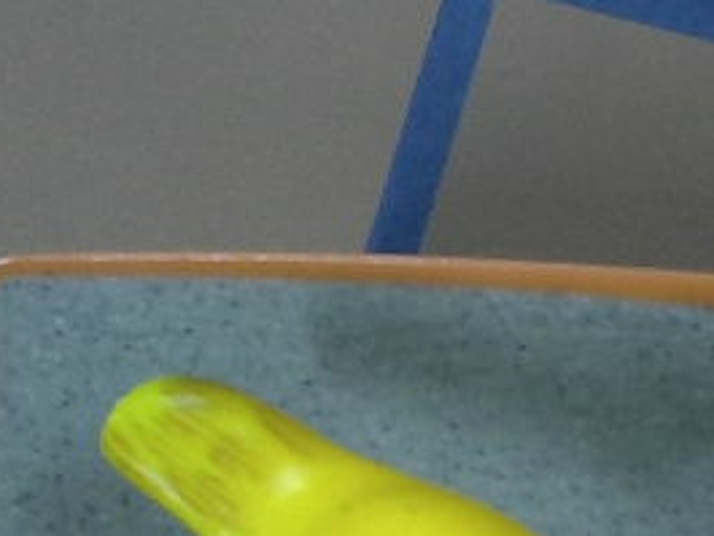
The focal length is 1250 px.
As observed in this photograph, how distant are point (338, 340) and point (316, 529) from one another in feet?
0.133

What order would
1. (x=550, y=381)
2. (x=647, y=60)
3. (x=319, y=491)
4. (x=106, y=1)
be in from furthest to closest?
1. (x=106, y=1)
2. (x=647, y=60)
3. (x=550, y=381)
4. (x=319, y=491)

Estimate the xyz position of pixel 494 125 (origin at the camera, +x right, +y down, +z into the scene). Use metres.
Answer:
(0.026, -0.027, 0.233)

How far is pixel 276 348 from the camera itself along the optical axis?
7.13 inches

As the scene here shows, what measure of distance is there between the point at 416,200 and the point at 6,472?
0.090 meters

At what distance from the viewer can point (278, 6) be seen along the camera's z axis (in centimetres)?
24.5

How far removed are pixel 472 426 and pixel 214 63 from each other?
0.103 meters

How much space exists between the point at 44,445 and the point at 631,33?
125 mm

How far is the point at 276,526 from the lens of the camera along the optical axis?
14.8 centimetres

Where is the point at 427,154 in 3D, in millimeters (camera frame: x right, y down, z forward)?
(13, -21, 236)

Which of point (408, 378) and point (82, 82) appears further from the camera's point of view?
point (82, 82)

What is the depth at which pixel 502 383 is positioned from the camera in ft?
0.580

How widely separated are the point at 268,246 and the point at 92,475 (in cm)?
6.9

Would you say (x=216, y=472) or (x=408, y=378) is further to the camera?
(x=408, y=378)

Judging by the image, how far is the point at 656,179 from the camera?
0.737 feet

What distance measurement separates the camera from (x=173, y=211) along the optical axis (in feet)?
0.814

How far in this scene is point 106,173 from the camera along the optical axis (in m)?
0.252

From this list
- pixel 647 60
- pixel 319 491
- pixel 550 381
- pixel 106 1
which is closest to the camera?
pixel 319 491

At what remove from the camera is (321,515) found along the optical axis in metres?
0.144

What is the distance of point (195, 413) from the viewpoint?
16.0 centimetres

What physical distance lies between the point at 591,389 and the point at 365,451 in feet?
0.116

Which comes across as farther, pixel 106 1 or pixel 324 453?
pixel 106 1

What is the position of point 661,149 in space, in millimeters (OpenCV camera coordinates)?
(56, -22, 225)
